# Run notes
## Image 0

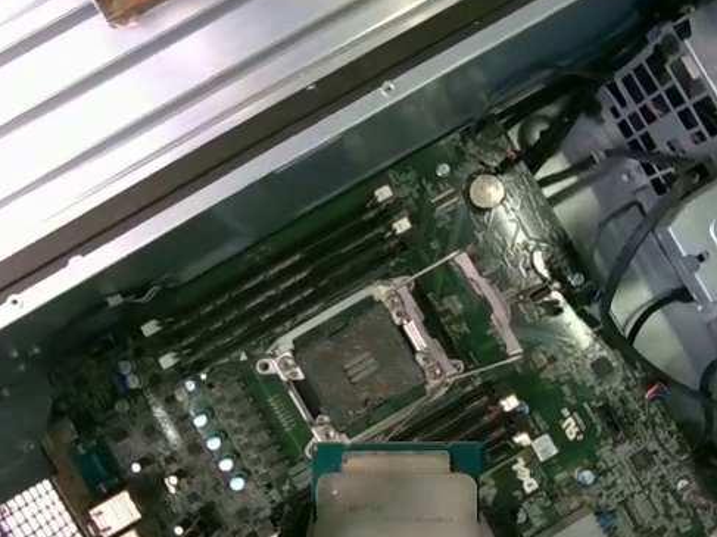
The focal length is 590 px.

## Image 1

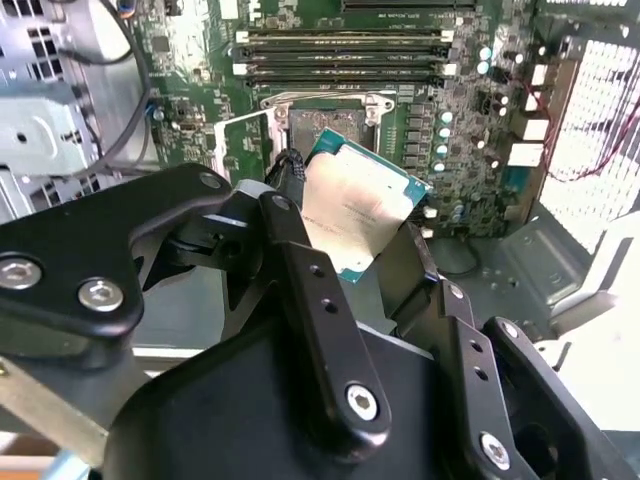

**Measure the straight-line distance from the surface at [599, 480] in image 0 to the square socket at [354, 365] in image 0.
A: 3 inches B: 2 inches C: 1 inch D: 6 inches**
D

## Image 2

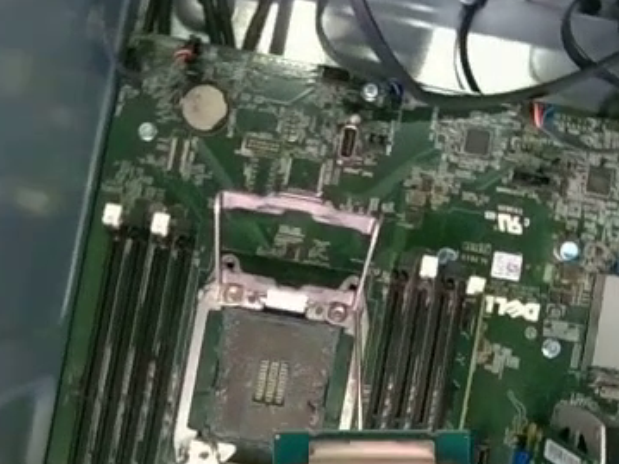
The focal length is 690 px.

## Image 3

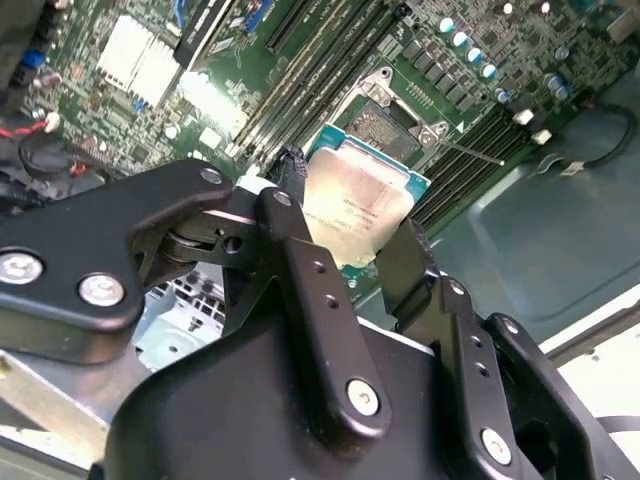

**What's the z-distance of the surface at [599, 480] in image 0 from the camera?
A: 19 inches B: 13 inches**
B

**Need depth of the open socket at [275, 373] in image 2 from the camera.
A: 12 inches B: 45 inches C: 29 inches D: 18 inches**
A

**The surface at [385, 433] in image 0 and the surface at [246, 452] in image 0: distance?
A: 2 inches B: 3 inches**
B

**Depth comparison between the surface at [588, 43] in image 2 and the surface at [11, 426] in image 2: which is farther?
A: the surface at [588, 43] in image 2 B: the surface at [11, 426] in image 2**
A

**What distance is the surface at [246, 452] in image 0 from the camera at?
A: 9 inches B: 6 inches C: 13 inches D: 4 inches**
C

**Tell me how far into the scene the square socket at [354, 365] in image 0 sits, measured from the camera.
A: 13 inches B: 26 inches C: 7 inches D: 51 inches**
A

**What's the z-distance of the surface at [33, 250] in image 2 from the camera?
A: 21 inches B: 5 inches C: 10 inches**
C

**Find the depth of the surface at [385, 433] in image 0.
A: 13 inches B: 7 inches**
A

